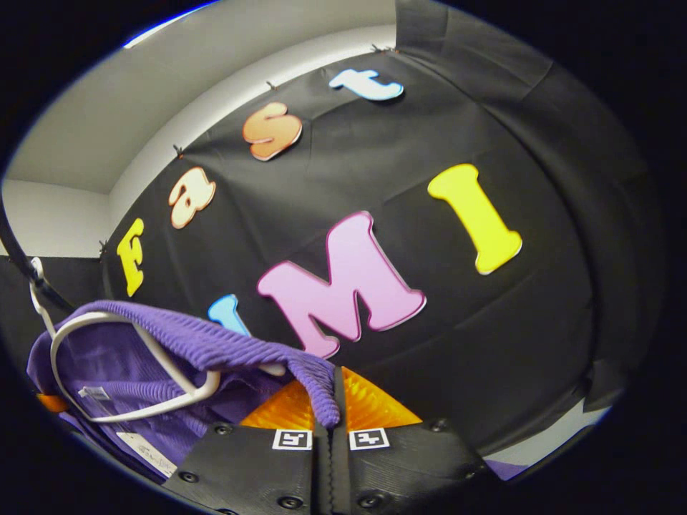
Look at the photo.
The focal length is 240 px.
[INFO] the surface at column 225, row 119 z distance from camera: 65.9 centimeters
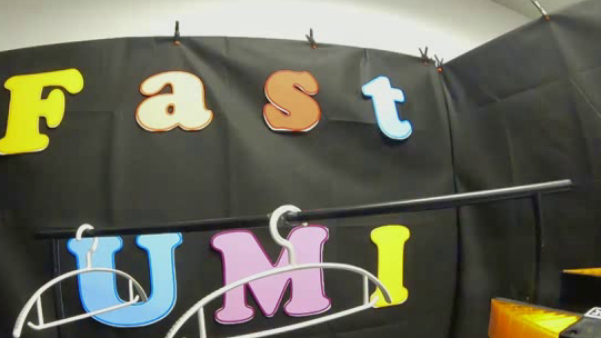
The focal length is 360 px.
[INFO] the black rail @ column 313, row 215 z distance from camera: 48.1 centimeters
